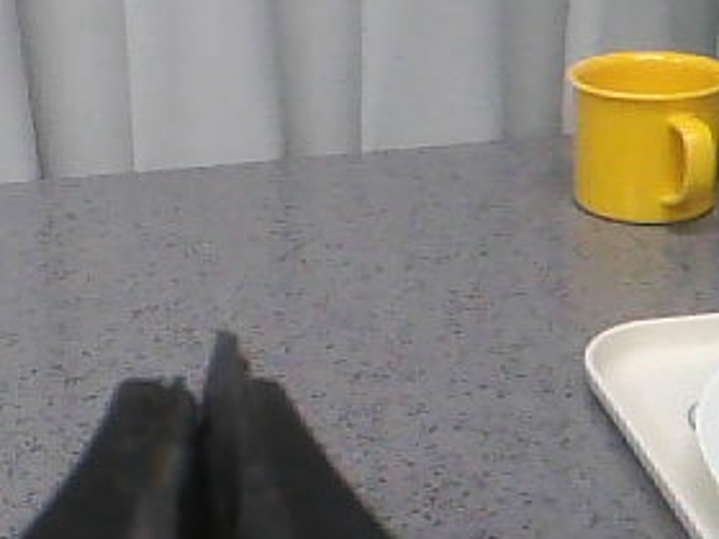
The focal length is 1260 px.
Prompt: Are the camera and the surface at 571,504 more than 1000 millimeters apart? Return a boolean.
Response: False

Prompt: checking depth order, the surface at 450,47 or the surface at 216,435 nearer the camera?
Response: surface at 216,435

Prompt: Between the surface at 52,93 and the surface at 129,406, which is at greater depth?
Response: surface at 52,93

Prompt: Taking depth into account, what's the distance between the surface at 473,32 and the surface at 129,406? Measure in millimeters.
Response: 657

Prompt: depth of the surface at 145,78
Measure in millimeters.
Response: 719

